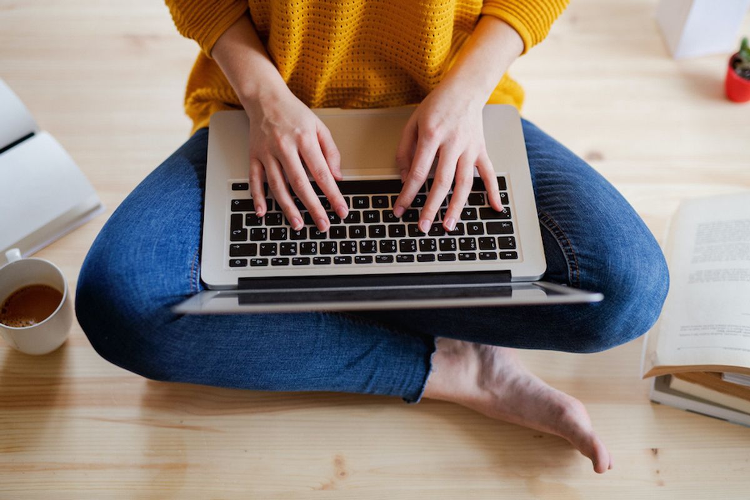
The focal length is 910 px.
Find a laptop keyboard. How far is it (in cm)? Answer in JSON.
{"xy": [370, 230], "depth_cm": 84.3}
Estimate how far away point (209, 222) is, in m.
0.845
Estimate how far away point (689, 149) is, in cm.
118.4
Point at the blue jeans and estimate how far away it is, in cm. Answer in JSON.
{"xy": [355, 341], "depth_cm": 93.0}
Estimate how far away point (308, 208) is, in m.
0.833
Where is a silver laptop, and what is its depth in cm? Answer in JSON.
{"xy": [372, 231], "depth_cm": 84.2}
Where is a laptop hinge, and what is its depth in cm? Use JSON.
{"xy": [376, 279], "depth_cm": 82.4}
